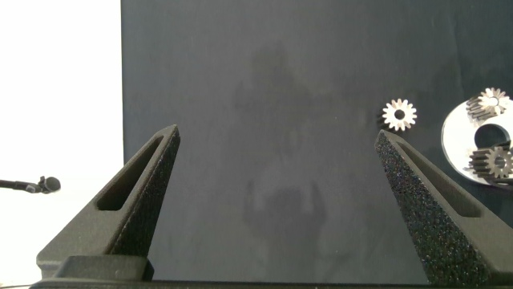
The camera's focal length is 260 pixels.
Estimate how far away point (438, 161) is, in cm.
41.1
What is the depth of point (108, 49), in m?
0.514
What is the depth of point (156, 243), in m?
0.445
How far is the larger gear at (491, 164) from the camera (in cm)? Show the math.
Actual size ~ 4.3 cm
Opposite edges: (490, 148), (493, 178)
Apparent size = sqrt((493 - 490)**2 + (178 - 148)**2) = 30 px
Distance from the camera = focal length * actual size / apparent size = 260 * 4.3 / 30 = 37.3 cm
